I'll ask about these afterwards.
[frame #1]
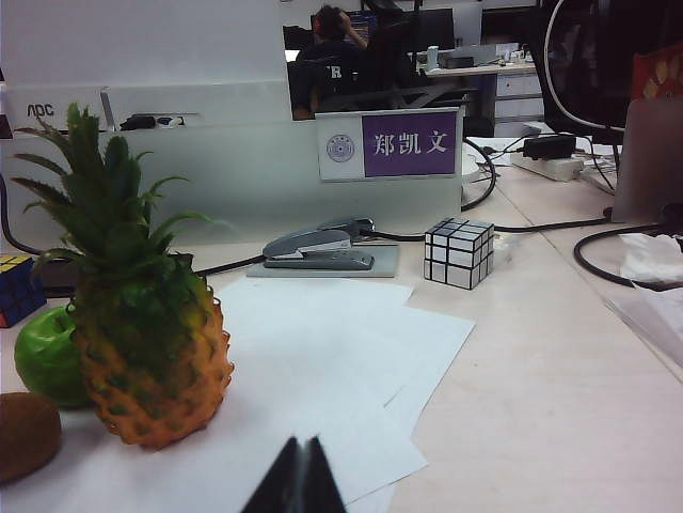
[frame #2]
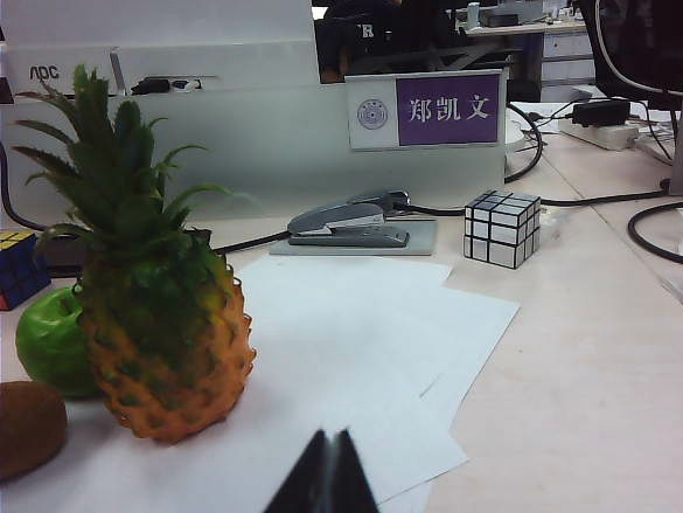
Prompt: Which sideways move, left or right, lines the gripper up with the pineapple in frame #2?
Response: left

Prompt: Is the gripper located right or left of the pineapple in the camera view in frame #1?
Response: right

